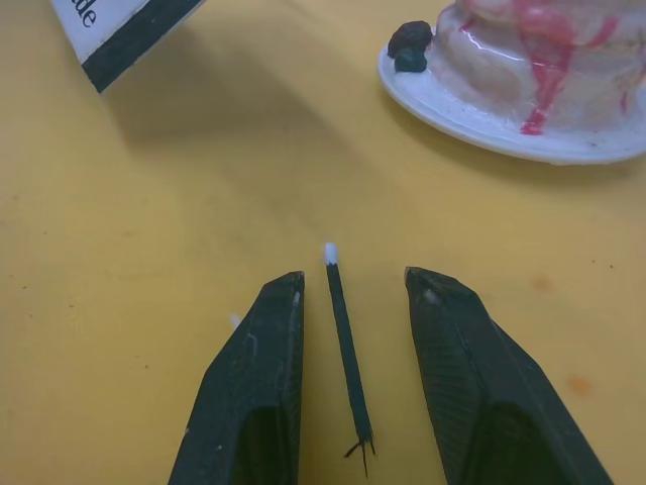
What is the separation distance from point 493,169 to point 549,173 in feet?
0.073

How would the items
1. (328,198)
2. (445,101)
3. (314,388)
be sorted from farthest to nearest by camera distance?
(445,101), (328,198), (314,388)

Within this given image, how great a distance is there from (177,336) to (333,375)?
0.127ft

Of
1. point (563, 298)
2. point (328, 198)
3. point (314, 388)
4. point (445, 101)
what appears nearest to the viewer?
point (314, 388)

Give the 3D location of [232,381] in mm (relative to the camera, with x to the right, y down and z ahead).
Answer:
(-14, 22, 63)

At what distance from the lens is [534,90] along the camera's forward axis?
138 millimetres

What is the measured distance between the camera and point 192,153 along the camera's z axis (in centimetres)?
14.3

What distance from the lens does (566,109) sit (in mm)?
139

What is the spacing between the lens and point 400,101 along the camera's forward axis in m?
0.159

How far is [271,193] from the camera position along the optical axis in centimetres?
13.2

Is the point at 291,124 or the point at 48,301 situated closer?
the point at 48,301

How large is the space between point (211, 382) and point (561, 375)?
0.269 feet

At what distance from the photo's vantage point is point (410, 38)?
176 millimetres

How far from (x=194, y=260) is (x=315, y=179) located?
0.165 ft

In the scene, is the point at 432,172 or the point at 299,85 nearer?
the point at 432,172

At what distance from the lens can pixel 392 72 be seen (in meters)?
0.174

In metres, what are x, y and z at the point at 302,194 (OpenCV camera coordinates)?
(-0.007, -0.015, 0.133)

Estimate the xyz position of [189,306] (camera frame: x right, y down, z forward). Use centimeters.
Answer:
(-3.4, 1.7, 10.2)

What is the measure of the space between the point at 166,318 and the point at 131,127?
0.087m

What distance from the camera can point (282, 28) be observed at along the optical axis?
229mm

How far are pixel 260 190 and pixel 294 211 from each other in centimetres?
1.5

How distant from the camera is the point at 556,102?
0.138 meters

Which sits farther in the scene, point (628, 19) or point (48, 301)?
point (628, 19)
